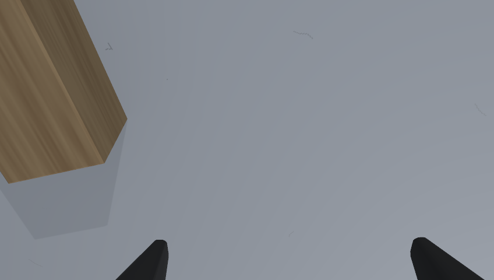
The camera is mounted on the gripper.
In gripper-forward terms, how far away is the block from the tips? Answer: It's 0.037 metres.
What is the depth value of the surface at (188, 149)? Answer: Around 0.181 metres.
Right or left: which way to slide the gripper toward the block? Answer: Left!
How much further along its pointing direction must the tool tip go to reach the level of the surface at (97, 37)? Answer: It's 0.069 metres.
Is the surface at (97, 37) positioned to the left or right of the gripper in this frame? Answer: Left, no doubt.
How deep is the surface at (258, 262) relative to the fingertips, in the gripper's pointing direction? Answer: Approximately 0.067 metres.
Where's the surface at (188, 149) relative to the claw, left or right? Answer: I'd say left.
